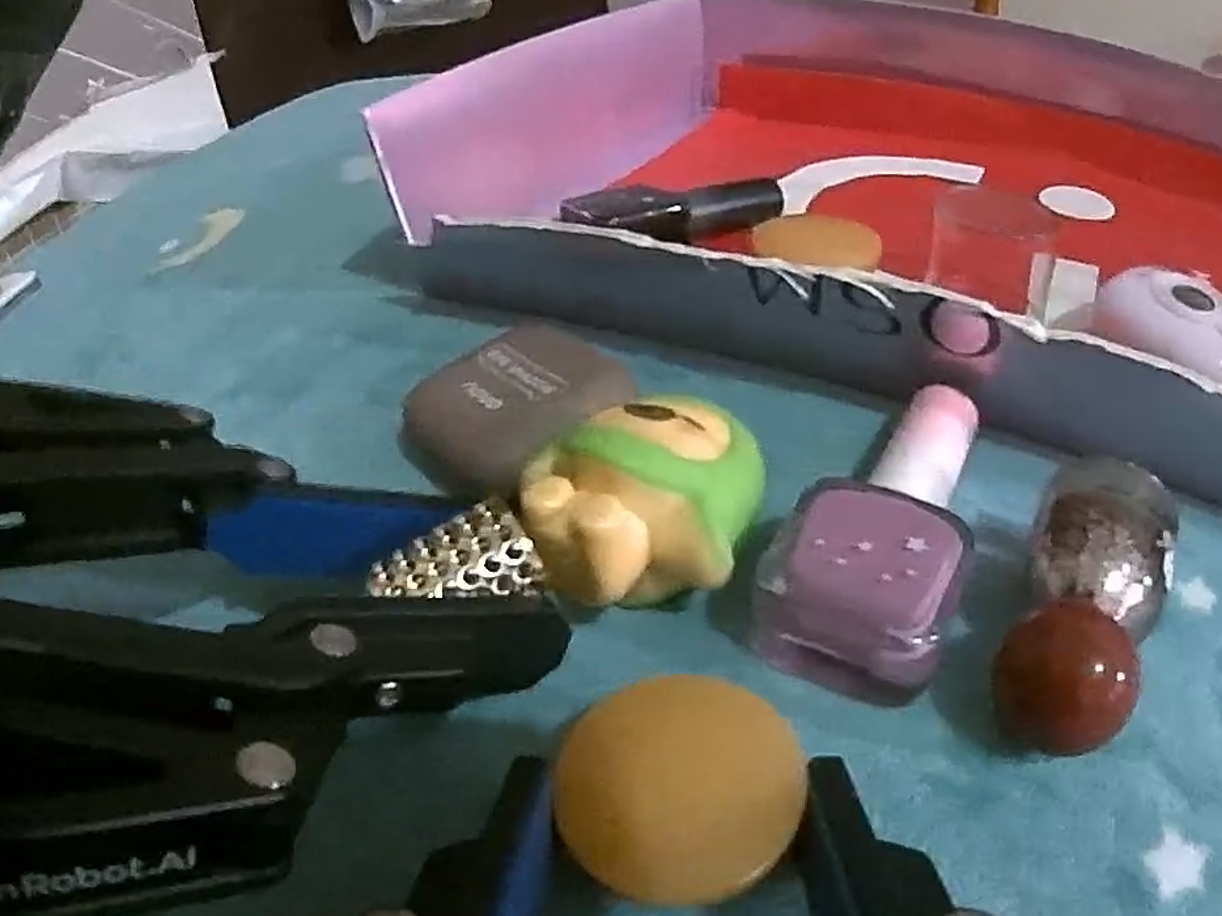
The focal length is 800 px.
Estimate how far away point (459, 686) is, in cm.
12.4
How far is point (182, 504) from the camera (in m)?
0.13
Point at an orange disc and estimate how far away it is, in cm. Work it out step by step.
Position in the image: (675, 781)
Edge pixels: (554, 790), (805, 790)
Apparent size = 805 - 554 = 251 px
Real size ≈ 3.7 cm
Distance from the camera = focal length × real size / apparent size = 800 × 3.7 / 251 = 11.8 cm
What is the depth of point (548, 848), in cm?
11.4
